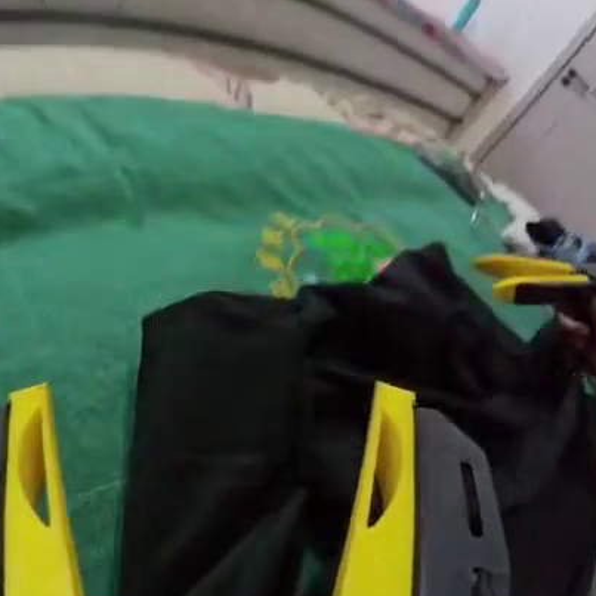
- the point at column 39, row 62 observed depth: 44.3cm
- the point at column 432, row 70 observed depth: 193.4cm
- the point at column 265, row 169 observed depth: 46.8cm
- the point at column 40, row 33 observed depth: 82.1cm
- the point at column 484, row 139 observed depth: 241.7cm
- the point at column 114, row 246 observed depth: 29.5cm
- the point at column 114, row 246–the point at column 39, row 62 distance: 37.1cm
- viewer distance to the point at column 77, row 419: 19.0cm
